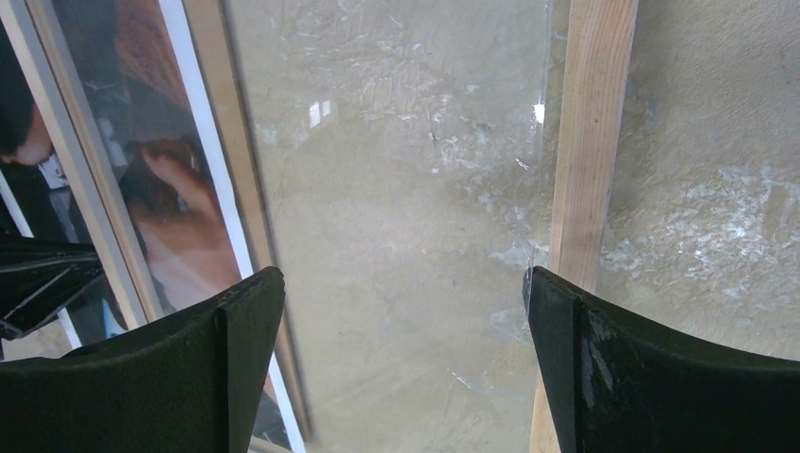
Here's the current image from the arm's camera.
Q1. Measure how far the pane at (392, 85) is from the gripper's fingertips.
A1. Approximately 9.0 cm

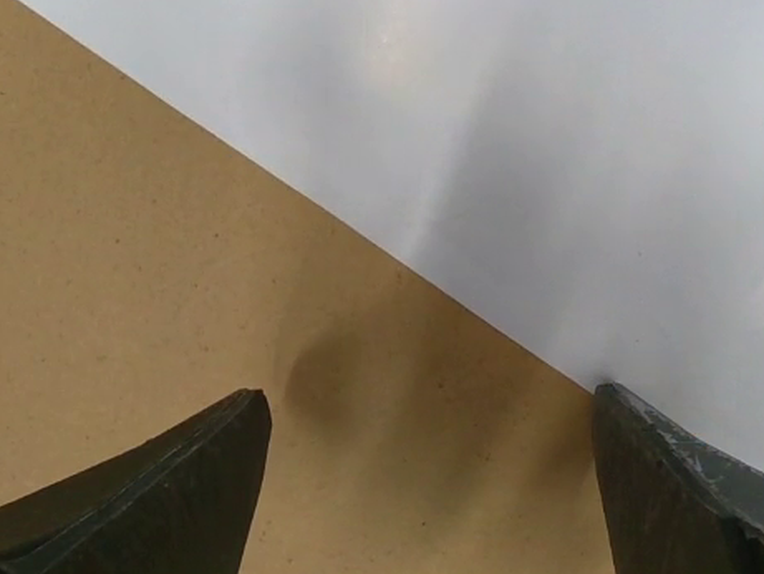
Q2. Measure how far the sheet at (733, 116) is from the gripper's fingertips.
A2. Approximately 8.3 cm

